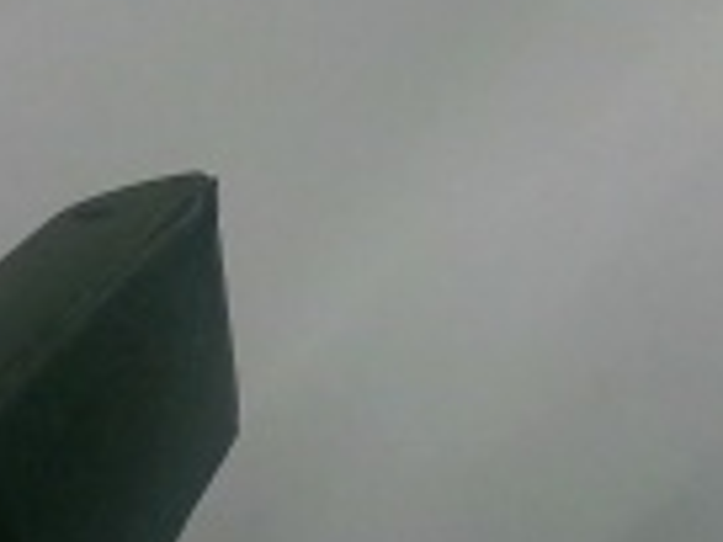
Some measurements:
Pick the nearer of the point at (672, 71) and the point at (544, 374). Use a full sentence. For the point at (672, 71) versus the point at (544, 374), closer to the camera is the point at (544, 374).
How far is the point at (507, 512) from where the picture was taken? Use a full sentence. Relative to the camera, the point at (507, 512) sits at a depth of 13.7cm.
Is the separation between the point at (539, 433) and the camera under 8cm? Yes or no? No.
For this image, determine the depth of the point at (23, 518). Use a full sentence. The z-distance from the camera to the point at (23, 518) is 7.9cm.
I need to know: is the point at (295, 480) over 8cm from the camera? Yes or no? Yes.
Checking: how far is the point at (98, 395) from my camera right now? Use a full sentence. Along the camera's viewing axis, the point at (98, 395) is 8.8cm out.
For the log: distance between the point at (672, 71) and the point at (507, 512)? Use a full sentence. distance from the point at (672, 71) to the point at (507, 512) is roughly 7.7cm
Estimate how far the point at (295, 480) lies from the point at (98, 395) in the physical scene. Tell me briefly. Straight-line distance, the point at (98, 395) to the point at (295, 480): 6.3cm.
